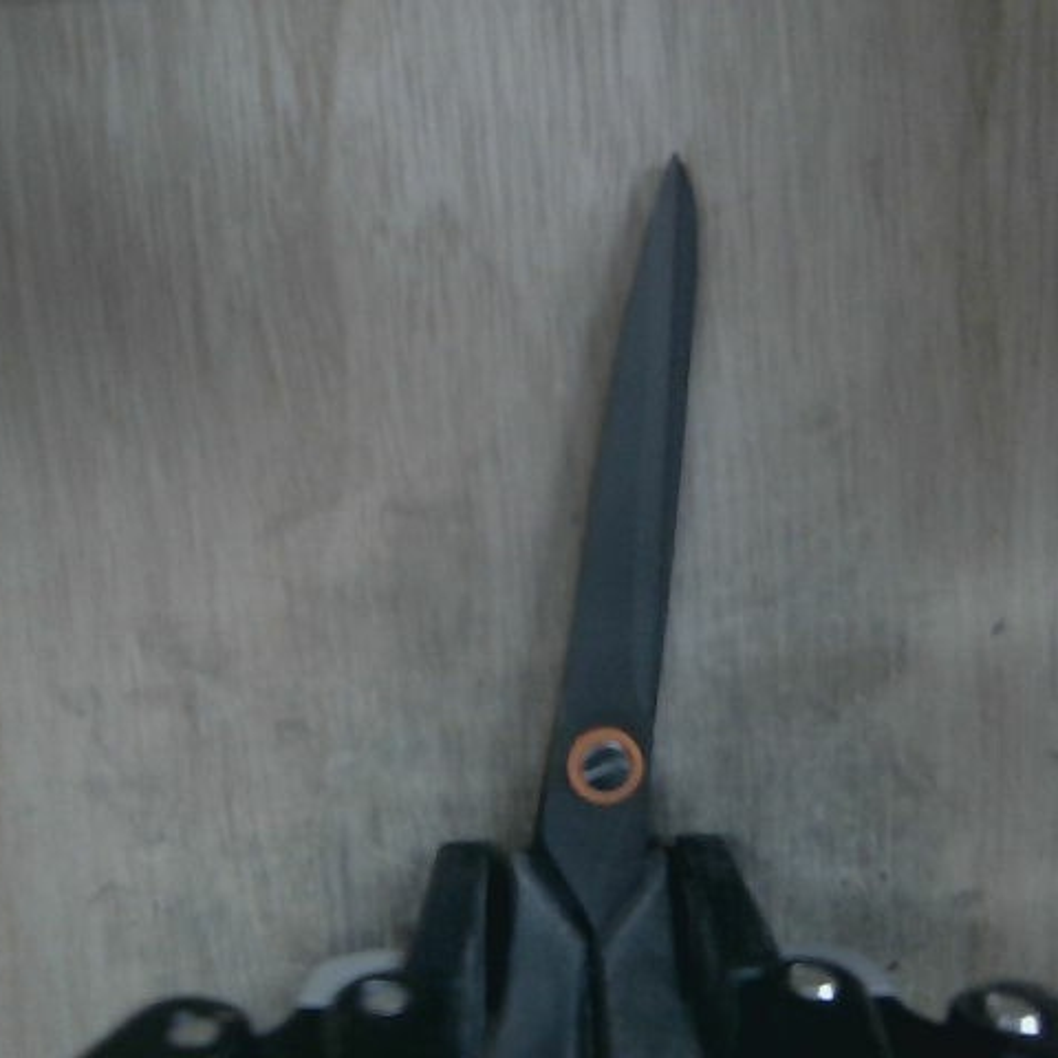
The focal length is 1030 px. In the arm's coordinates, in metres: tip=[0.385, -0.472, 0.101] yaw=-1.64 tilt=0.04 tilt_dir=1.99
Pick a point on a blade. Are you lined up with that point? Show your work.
Blade: pixel (640, 486)
Spot straight below the gripper: (575, 898)
Offset right in the image ≈ 0.009 m
Offset up in the image ≈ 0.066 m
Image right, in the arm's axes = (cos(yaw), sin(yaw)) = (cos(-1.64), sin(-1.64)) = (-0.069, -0.998)
Image up, in the arm's axes = (-sin(yaw), cos(yaw)) = (0.998, -0.069)
Move = offset right × image right + offset up × image up = 0.009 × (-0.069, -0.998) + 0.066 × (0.998, -0.069) = (0.065, -0.014) m
New position = tip + move = (0.385, -0.472) + (0.065, -0.014) = (0.450, -0.486) m
Distance to move = √(0.065² + (-0.014)²) = 0.066 m
Lined up (within 0.02 m)? 0.066 ≥ 0.02, so no
